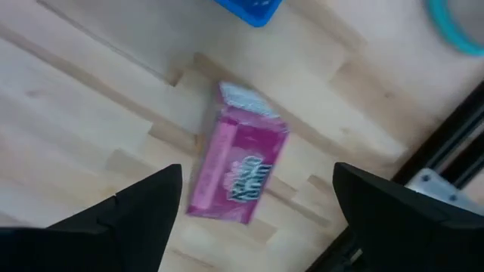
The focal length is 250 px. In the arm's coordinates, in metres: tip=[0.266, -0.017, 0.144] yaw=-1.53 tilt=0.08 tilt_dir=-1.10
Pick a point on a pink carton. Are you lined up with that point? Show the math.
Pink carton: at (251, 131)
Going straight down, the gripper lands at: (256, 151)
Offset right in the image ~ -0.004 m
Offset up in the image ~ 0.011 m
Image right, in the arm's axes = (cos(yaw), sin(yaw)) = (cos(-1.53), sin(-1.53)) = (0.041, -0.999)
Image up, in the arm's axes = (-sin(yaw), cos(yaw)) = (0.999, 0.041)
Move = offset right * image right + offset up * image up = -0.004 * (0.041, -0.999) + 0.011 * (0.999, 0.041) = (0.011, 0.004) m
New position = tip + move = (0.266, -0.017) + (0.011, 0.004) = (0.277, -0.013) m
Length of the move = sqrt(0.011**2 + 0.004**2) = 0.012 m
Lined up (within 0.02 m)? 0.012 < 0.02, so yes
